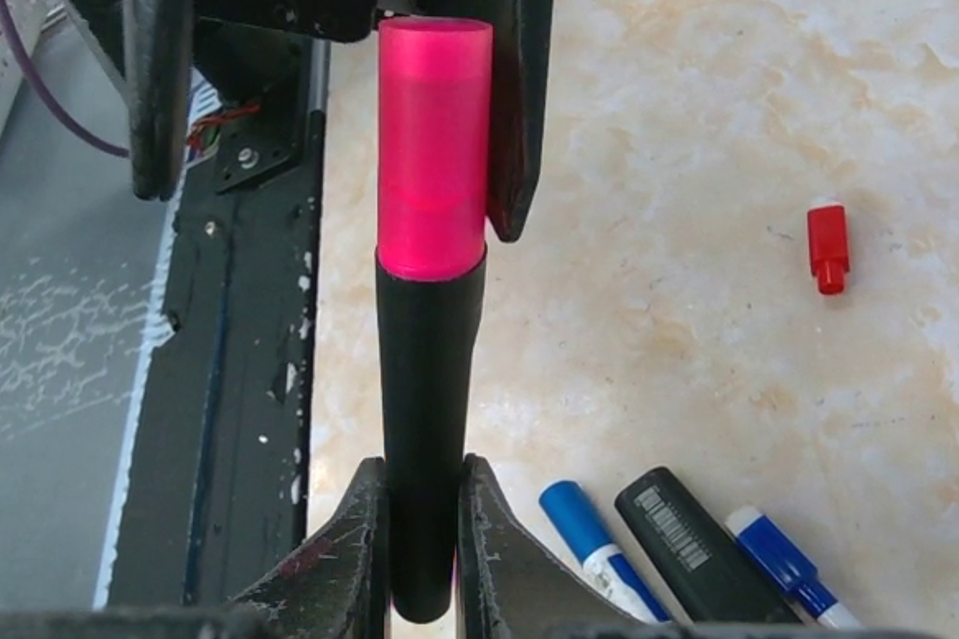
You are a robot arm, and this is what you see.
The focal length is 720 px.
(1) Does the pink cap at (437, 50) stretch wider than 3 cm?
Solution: nope
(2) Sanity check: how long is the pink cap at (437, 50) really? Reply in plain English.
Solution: The true length of the pink cap at (437, 50), not its pixel size, is 3.3 cm.
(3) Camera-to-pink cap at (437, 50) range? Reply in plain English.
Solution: The distance between the lens and the pink cap at (437, 50) is 8.6 cm.
